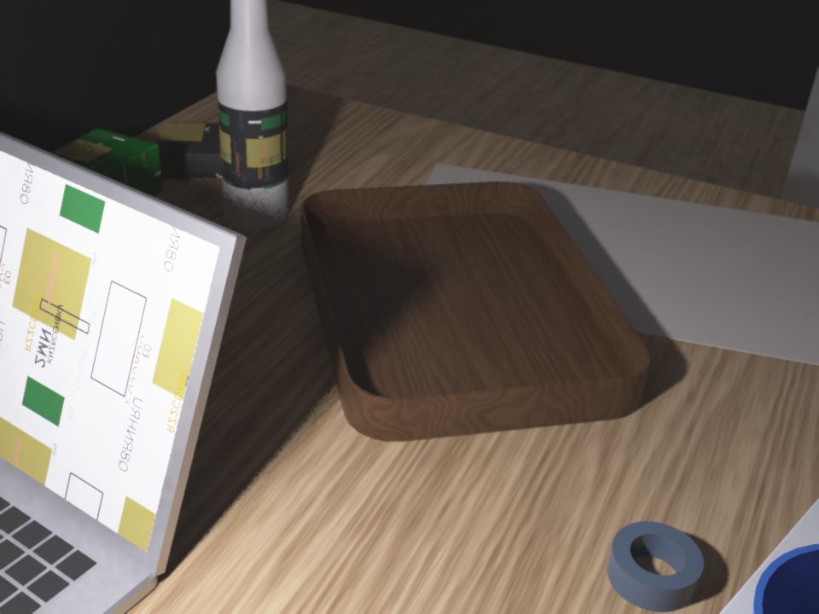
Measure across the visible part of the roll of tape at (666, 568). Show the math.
Physical span ≈ 5.2 cm
Edges: (609, 555), (699, 577)
Span in pixels = sqrt((699 - 609)^2 + (577 - 555)^2) = 93 px
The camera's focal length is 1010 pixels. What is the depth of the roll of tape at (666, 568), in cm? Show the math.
Distance from the camera = focal length * physical span / span in pixels = 1010 * 5.2 / 93 = 56.5 cm
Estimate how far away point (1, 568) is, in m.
0.56
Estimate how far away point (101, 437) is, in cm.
57.9
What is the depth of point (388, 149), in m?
1.08
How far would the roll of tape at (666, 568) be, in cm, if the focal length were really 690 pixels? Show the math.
Distance from the camera = focal length * physical span / span in pixels = 690 * 5.2 / 93 = 38.6 cm
